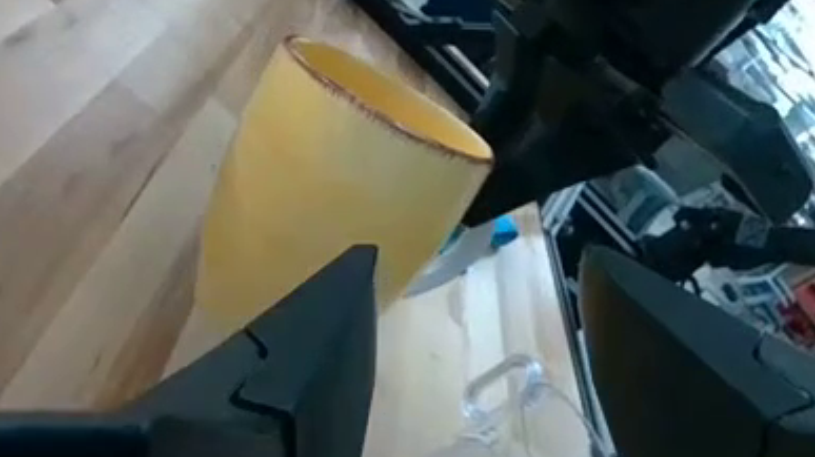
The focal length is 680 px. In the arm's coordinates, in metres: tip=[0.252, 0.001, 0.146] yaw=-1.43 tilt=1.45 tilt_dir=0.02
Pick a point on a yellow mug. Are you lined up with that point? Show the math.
Yellow mug: at (354, 165)
Going straight down, the gripper lands: below the image
Error right in the image ≈ 0.003 m
Error up in the image ≈ 0.100 m
Image right, in the arm's axes = (cos(yaw), sin(yaw)) = (cos(-1.43), sin(-1.43)) = (0.140, -0.990)
Image up, in the arm's axes = (-sin(yaw), cos(yaw)) = (0.990, 0.140)
Move = error right × image right + error up × image up = 0.003 × (0.140, -0.990) + 0.100 × (0.990, 0.140) = (0.099, 0.011) m
Goal = tip + move = (0.252, 0.001) + (0.099, 0.011) = (0.351, 0.012) m
Length of the move = √(0.099² + 0.011²) = 0.100 m
Lined up (within 0.02 m)? 0.100 ≥ 0.02, so no
